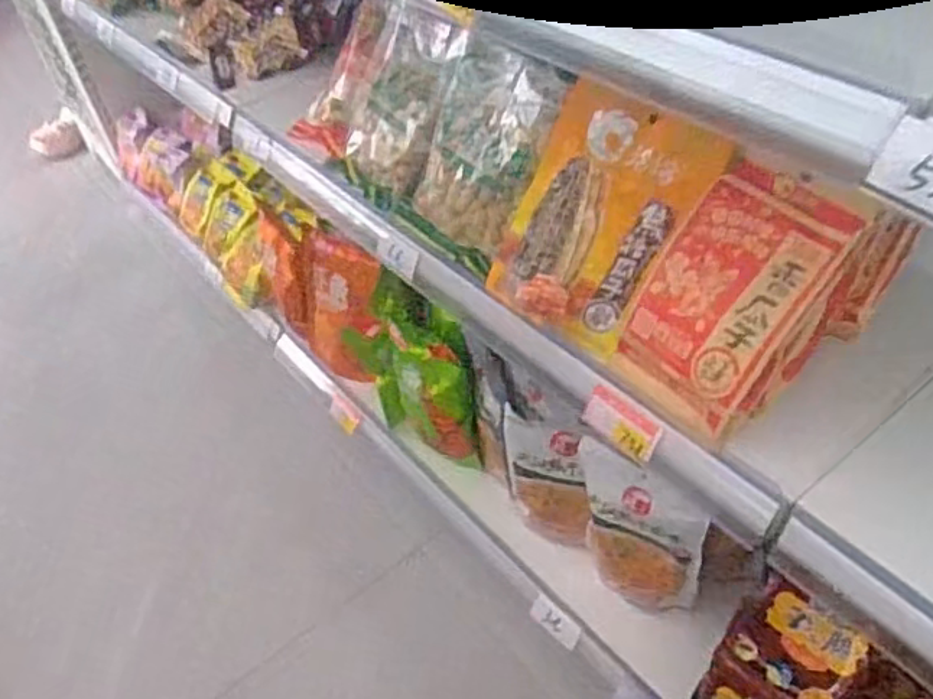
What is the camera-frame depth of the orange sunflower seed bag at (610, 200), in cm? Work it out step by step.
Edges: (657, 108), (549, 326)
Actual span parallel to the image plane ≈ 21.6 cm
Span in the image = √((657 - 549)² + (326 - 108)²) = 243 px
Focal length ≈ 810 px
Distance = focal length × actual span / span in the image = 810 × 21.6 / 243 = 72.0 cm
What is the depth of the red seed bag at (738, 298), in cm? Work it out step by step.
Edges: (810, 188), (663, 411)
Actual span parallel to the image plane ≈ 21.4 cm
Span in the image = √((810 - 663)² + (411 - 188)²) = 267 px
Distance = focal length × actual span / span in the image = 810 × 21.4 / 267 = 64.9 cm
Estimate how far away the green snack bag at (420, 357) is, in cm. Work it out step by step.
Edges: (380, 272), (479, 469)
Actual span parallel to the image plane ≈ 29.6 cm
Span in the image = √((479 - 380)² + (469 - 272)²) = 220 px
Distance = focal length × actual span / span in the image = 810 × 29.6 / 220 = 109.0 cm
